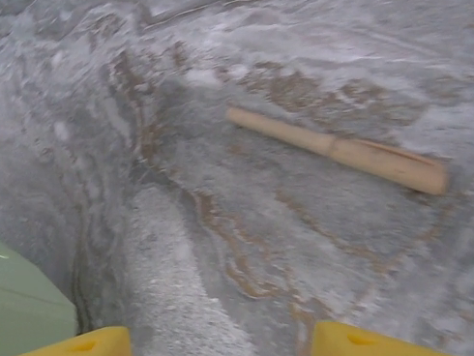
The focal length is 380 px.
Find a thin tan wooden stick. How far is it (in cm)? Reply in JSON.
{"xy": [337, 150], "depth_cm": 20.1}
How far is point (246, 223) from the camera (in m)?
0.226
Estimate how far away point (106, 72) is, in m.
0.359
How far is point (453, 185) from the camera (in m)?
0.179
